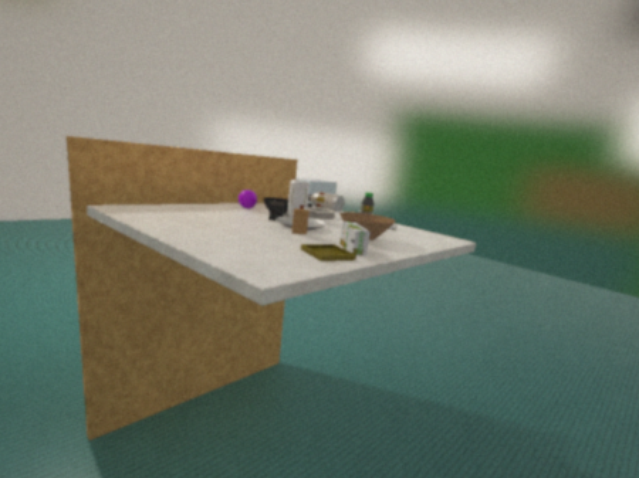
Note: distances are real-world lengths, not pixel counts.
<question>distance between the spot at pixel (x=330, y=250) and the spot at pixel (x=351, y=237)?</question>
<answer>5.9cm</answer>
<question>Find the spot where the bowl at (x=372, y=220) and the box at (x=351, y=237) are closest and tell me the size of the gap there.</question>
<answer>3.5cm</answer>
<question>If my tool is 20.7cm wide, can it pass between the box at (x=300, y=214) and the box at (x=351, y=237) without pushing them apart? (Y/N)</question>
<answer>N</answer>
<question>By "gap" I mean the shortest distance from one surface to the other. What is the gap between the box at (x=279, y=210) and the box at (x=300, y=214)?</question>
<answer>15.4cm</answer>
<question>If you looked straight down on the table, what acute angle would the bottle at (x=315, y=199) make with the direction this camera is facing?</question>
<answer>53°</answer>
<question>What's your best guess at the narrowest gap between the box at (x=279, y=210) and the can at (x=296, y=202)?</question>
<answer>3.7cm</answer>
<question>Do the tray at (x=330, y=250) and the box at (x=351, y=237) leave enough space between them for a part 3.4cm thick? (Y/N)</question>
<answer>N</answer>
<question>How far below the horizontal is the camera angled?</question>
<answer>12°</answer>
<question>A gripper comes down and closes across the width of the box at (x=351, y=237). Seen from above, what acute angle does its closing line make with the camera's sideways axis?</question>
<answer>14°</answer>
